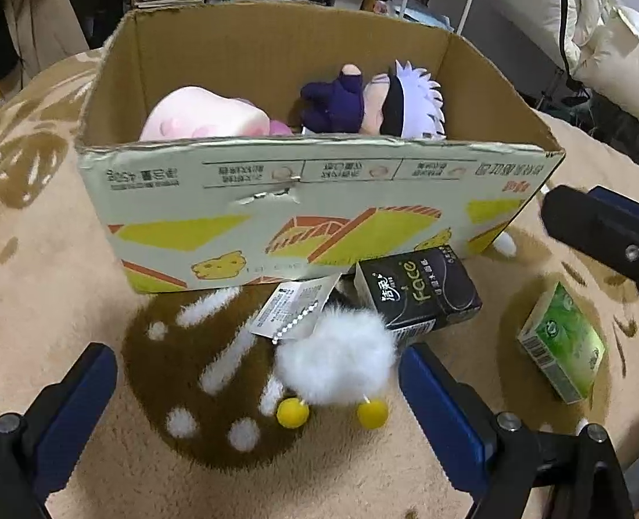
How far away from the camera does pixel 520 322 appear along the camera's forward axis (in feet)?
0.781

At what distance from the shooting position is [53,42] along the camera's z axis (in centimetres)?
62.9

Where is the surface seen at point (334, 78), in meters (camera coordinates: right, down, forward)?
(0.016, -0.134, 0.244)

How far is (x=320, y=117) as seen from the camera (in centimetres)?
24.5

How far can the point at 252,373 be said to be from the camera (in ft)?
0.595

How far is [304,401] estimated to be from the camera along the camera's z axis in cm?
17.1

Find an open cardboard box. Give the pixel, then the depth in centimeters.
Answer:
(322, 210), 15.4 centimeters

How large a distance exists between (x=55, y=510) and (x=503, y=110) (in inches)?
14.12

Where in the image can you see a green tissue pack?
(563,349)

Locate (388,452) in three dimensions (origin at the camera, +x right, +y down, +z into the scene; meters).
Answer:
(0.042, 0.105, 0.175)

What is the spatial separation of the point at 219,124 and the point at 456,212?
131 mm

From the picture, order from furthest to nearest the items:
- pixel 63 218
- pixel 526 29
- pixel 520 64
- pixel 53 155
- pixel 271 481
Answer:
1. pixel 520 64
2. pixel 526 29
3. pixel 53 155
4. pixel 63 218
5. pixel 271 481

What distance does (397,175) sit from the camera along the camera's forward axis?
0.472ft

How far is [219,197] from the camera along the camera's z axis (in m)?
0.129

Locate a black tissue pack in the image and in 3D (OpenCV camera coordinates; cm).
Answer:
(417, 294), at (5.4, 1.9, 19.1)

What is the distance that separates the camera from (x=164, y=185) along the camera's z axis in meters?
0.115

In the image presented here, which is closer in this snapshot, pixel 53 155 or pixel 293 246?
pixel 293 246

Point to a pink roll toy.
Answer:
(198, 120)

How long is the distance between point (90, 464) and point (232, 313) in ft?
0.383

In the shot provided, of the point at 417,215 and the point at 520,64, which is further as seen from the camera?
the point at 520,64

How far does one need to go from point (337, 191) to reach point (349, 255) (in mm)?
59
